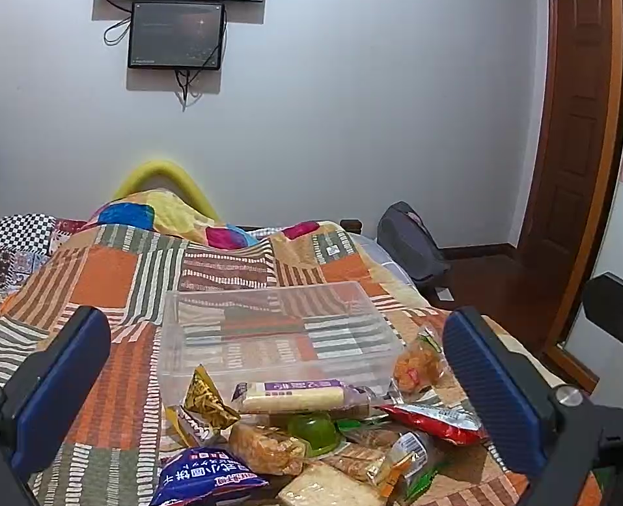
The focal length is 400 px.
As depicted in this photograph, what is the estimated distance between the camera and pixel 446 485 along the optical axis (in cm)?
31.4

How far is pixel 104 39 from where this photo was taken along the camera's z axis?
135.0 centimetres

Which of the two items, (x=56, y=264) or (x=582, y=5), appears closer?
(x=56, y=264)

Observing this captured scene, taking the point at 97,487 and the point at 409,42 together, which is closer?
the point at 97,487

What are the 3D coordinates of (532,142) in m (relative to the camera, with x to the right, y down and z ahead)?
(1.394, -0.635, 2.158)

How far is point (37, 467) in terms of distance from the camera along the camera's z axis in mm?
66

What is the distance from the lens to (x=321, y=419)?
351 mm

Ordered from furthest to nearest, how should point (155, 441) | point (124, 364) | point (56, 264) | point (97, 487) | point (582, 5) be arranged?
point (582, 5), point (56, 264), point (124, 364), point (155, 441), point (97, 487)

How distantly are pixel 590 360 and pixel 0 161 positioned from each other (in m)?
2.586

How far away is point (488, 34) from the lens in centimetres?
183.8

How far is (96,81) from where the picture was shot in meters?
1.413

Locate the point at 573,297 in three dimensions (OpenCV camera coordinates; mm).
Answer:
(983, 203, 1264)

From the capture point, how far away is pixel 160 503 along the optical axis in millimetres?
240

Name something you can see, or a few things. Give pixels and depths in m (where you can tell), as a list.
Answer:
- empty clear plastic box [277,335]
- blue packet [206,481]: 0.263 m
- long wafer bar [297,393]: 0.352 m
- red packet [440,421]: 0.328 m
- patchwork bedspread [121,276]: 0.748 m
- green jelly cup [311,429]: 0.344 m

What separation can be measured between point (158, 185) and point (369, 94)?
1078mm

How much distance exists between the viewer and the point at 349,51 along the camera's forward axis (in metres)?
1.681

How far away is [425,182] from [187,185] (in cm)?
123.4

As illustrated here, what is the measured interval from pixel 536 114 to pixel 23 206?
9.484 ft
